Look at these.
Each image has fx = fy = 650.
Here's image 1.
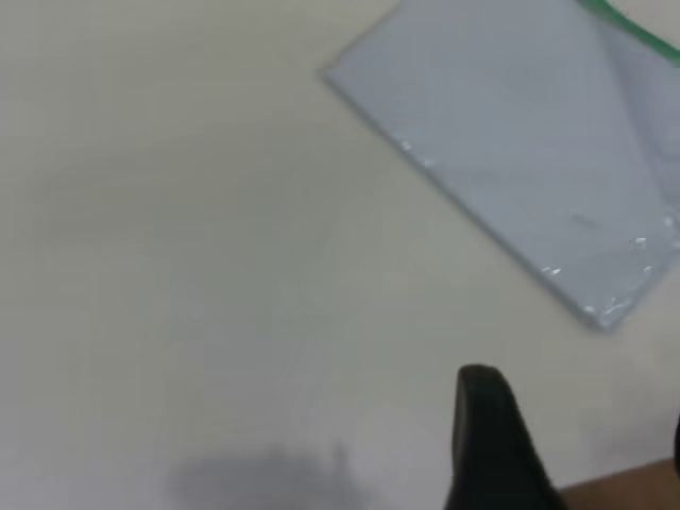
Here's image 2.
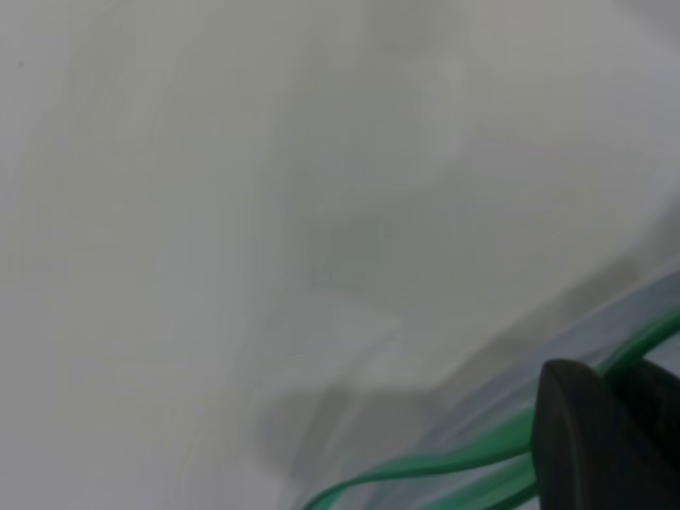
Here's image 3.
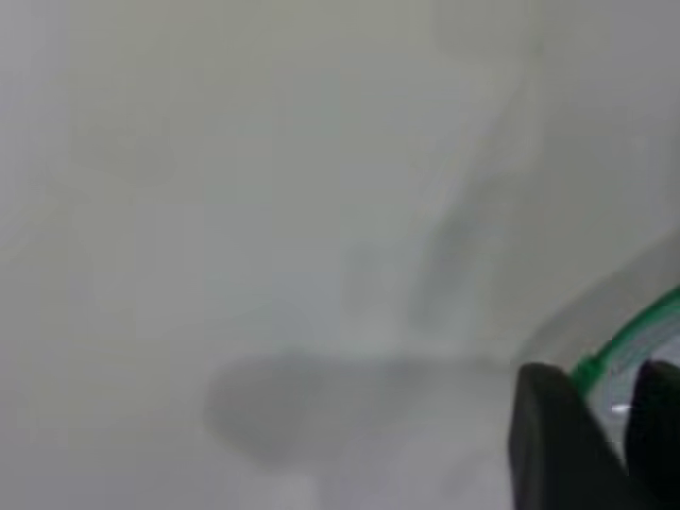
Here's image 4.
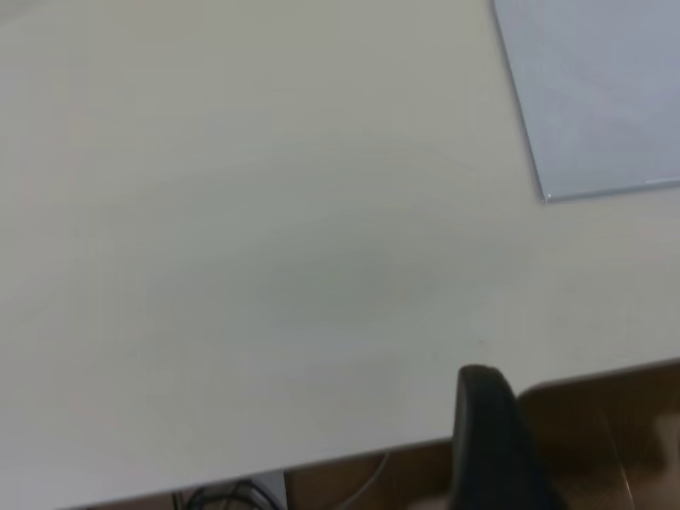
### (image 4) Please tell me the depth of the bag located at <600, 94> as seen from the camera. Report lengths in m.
0.538m

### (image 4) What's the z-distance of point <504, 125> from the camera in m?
0.538m

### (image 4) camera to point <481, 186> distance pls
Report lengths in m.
0.520m

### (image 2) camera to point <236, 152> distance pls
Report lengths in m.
0.236m

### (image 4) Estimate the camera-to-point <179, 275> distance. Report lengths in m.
0.513m

